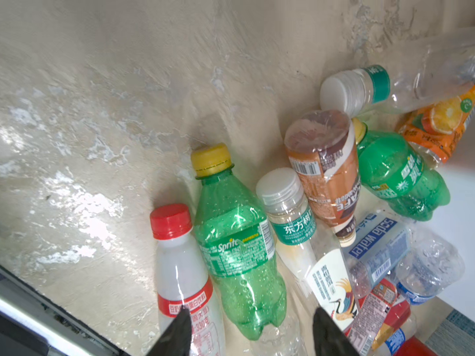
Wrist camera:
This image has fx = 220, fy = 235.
Input: As the camera sees it, on which side, right or left, is the white cap @ (278,188) free to be touched without a sideways swipe also catching the white-labelled bottle @ (181,275)?
Output: Right.
Input: Sliding a ruler held flat across the picture from its bottom edge upward, which of the white-labelled bottle @ (181,275) or the white cap @ (278,188) does the ruler reach first?
Output: The white-labelled bottle.
